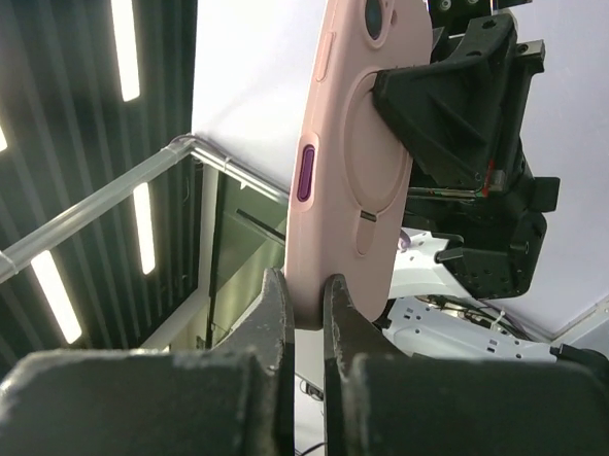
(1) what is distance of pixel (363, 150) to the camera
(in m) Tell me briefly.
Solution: Depth: 0.157 m.
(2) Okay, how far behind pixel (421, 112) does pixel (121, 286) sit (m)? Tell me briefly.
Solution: Something like 3.051 m.
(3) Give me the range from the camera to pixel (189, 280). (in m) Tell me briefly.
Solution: Maybe 4.254 m.
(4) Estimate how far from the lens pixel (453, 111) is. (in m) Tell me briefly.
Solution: It's roughly 0.195 m from the lens.
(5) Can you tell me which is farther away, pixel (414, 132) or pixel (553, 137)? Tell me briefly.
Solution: I think pixel (553, 137).
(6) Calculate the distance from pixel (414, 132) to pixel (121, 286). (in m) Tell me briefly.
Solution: Estimated: 3.440 m.
